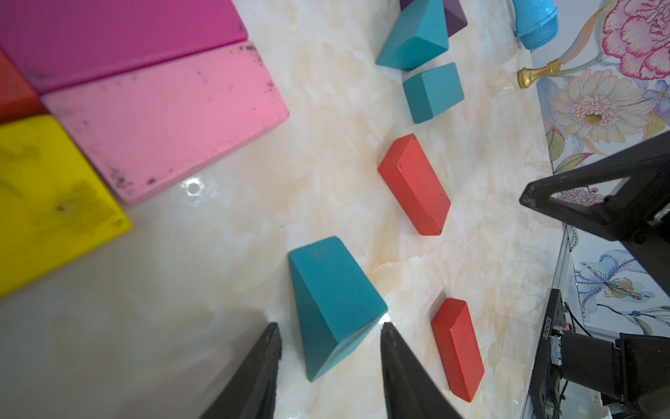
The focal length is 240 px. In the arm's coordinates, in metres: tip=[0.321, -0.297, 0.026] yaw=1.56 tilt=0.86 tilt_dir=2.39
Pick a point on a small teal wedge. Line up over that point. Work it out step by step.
Small teal wedge: at (333, 298)
Going straight down, the gripper lands at: (332, 337)
Error right in the picture ≈ -0.001 m
Error up in the picture ≈ 0.014 m
Picture right, in the arm's axes = (cos(yaw), sin(yaw)) = (cos(1.56), sin(1.56)) = (0.011, 1.000)
Picture up, in the arm's axes = (-sin(yaw), cos(yaw)) = (-1.000, 0.011)
Move = error right × picture right + error up × picture up = -0.001 × (0.011, 1.000) + 0.014 × (-1.000, 0.011) = (-0.014, -0.001) m
Goal = tip + move = (0.321, -0.297) + (-0.014, -0.001) = (0.307, -0.298) m
Distance to move = √((-0.014)² + (-0.001)²) = 0.014 m
Already lined up (within 0.02 m)? 0.014 < 0.02, so yes
